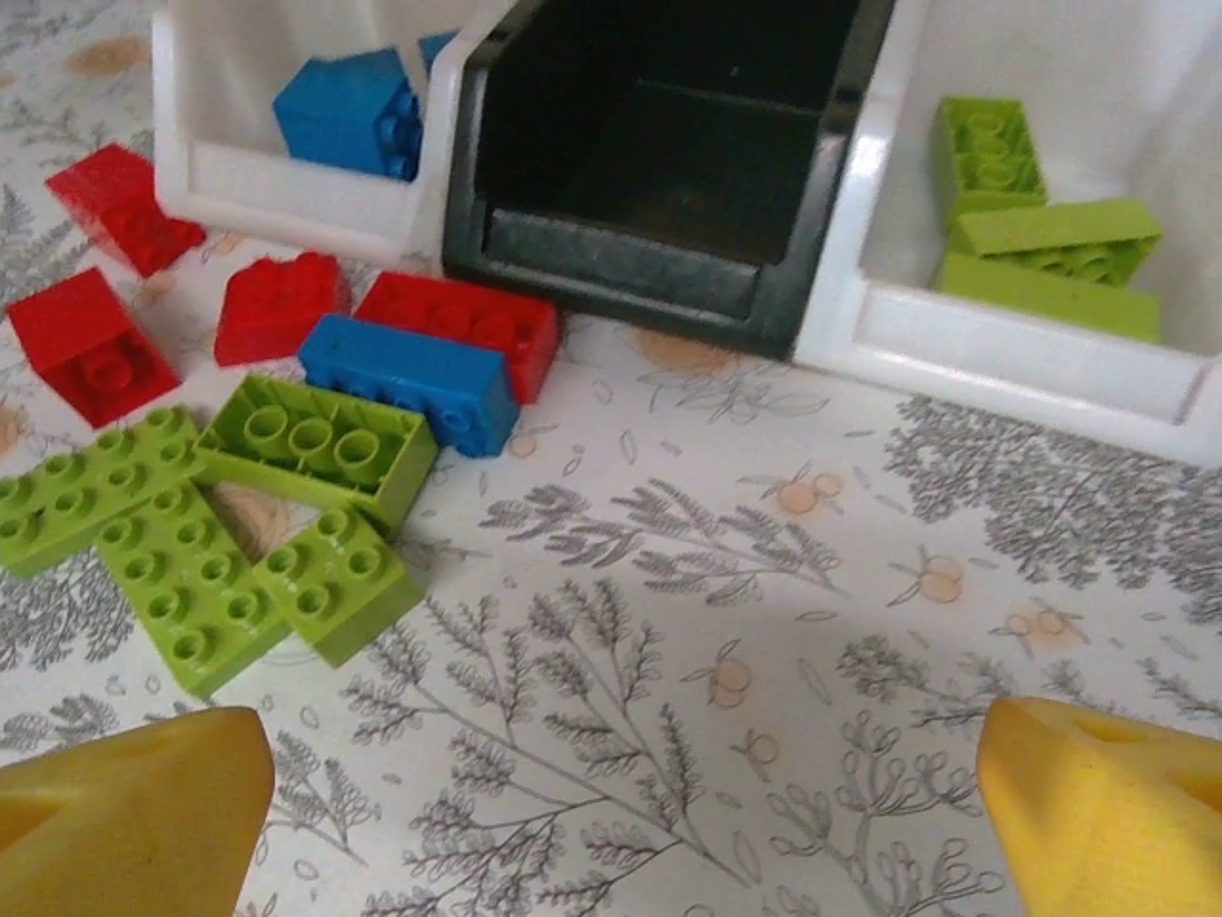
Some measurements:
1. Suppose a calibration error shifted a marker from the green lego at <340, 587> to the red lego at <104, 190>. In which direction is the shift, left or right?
left
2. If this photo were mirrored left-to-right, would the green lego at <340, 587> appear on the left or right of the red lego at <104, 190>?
left
